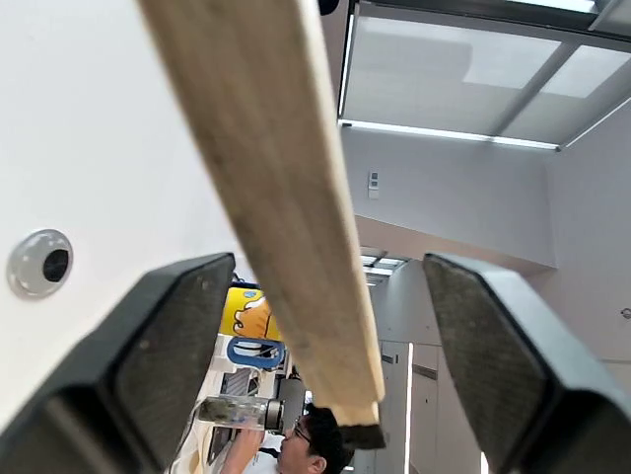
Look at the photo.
[request] What is the true 3D distance from the spot at (16, 142) to the spot at (510, 322)?
1: 0.31 metres
2: 0.21 metres
[reply] 1
[request] Which one's nearer, the spot at (26, 381) or the spot at (234, 125)?
1: the spot at (26, 381)
2: the spot at (234, 125)
[reply] 2
[request] Is the spot at (510, 322) nearer the camera than the spot at (16, 142) is?
1: No
2: Yes
[reply] 2
[request] I want to know how far the spot at (12, 411) is from the camera.
1: 0.16 metres
2: 0.23 metres
[reply] 2
[request] what is distance of the spot at (143, 373) to the camera
1: 0.06 metres
2: 0.03 metres
[reply] 1
